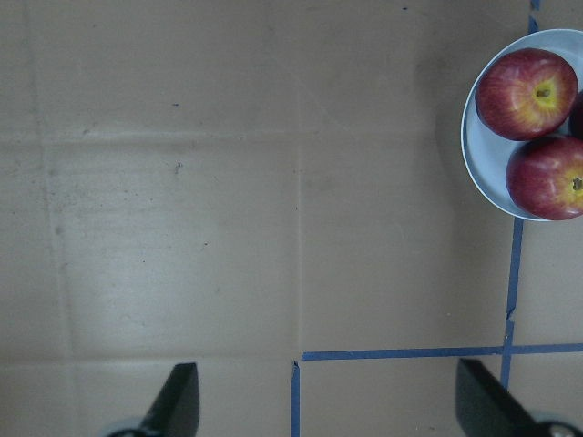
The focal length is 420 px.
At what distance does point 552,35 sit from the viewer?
1.304 feet

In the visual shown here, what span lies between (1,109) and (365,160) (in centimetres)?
36.1

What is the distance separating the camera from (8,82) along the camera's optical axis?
402mm

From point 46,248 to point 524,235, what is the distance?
502 mm

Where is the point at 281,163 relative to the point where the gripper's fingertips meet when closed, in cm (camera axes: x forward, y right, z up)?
(26.6, -2.6, 11.3)

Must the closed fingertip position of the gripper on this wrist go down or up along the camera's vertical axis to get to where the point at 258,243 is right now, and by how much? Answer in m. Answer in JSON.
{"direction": "up", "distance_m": 0.031}

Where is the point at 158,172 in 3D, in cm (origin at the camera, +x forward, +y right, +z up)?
(42.3, -13.9, 4.3)

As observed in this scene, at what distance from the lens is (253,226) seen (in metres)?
0.44

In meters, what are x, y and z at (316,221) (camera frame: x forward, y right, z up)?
(0.438, 0.020, -0.006)

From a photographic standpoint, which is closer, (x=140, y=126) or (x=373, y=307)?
(x=140, y=126)

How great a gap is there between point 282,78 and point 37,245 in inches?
11.90

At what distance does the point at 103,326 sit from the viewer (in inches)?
17.70

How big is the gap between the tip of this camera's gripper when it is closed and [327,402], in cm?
35.0

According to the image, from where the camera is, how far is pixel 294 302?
45.2 cm

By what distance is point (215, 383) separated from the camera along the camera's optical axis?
466 millimetres

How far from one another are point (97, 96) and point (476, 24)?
0.38 meters

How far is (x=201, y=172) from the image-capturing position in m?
0.42

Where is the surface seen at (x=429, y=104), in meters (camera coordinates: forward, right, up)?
(0.421, 0.132, 0.112)

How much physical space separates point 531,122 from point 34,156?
1.526ft

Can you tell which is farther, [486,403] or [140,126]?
[140,126]

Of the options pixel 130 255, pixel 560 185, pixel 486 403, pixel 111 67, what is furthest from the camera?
pixel 130 255

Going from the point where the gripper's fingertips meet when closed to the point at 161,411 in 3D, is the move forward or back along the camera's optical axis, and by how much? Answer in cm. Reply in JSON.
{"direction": "back", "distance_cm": 4.6}

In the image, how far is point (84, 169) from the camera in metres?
0.42

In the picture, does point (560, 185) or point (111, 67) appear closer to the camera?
point (560, 185)

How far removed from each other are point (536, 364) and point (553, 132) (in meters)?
0.26

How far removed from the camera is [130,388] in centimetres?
46.4

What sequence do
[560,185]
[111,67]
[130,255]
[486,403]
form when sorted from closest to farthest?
[486,403]
[560,185]
[111,67]
[130,255]
